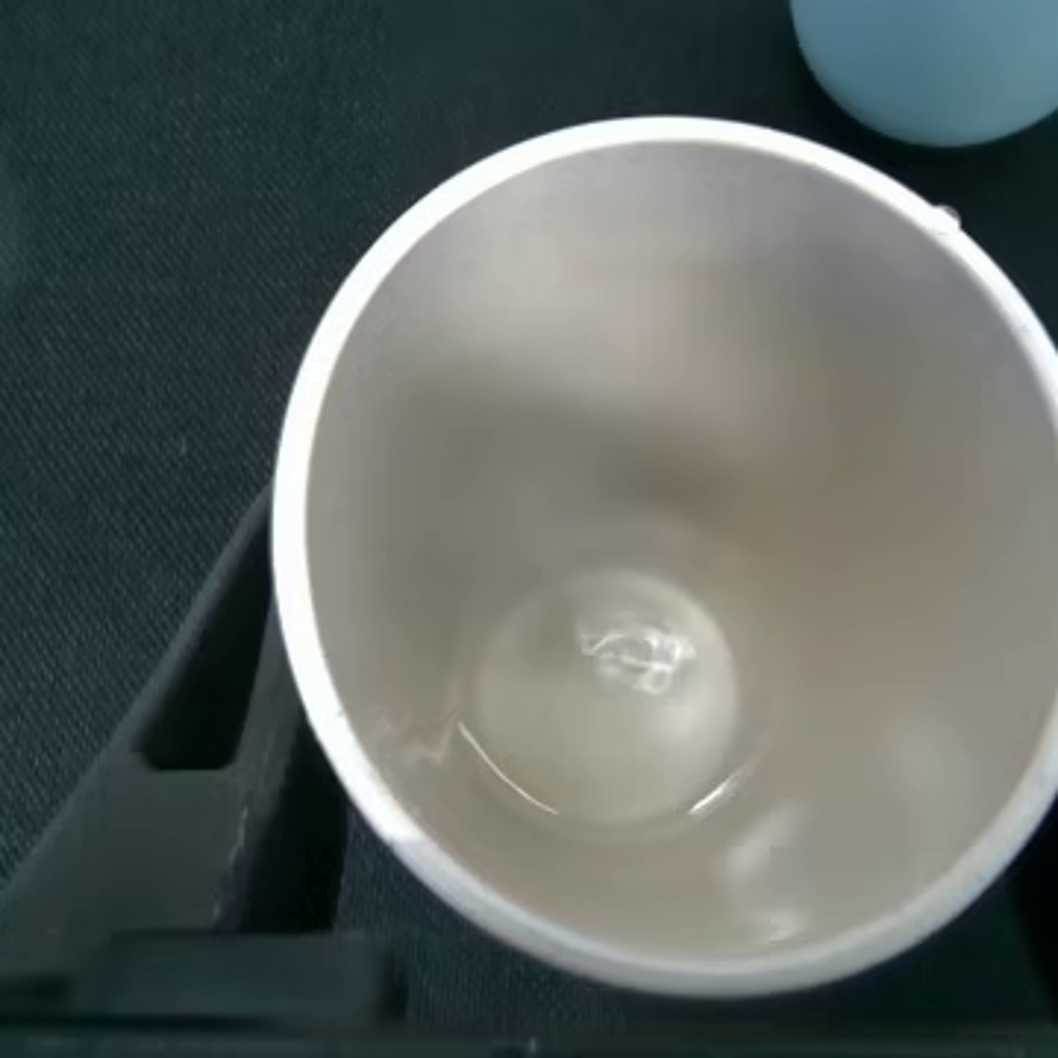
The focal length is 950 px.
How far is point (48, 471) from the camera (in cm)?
19.7
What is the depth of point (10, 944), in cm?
6.5
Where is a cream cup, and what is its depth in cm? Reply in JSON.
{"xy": [818, 354], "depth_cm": 10.3}
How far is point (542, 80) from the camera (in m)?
0.214
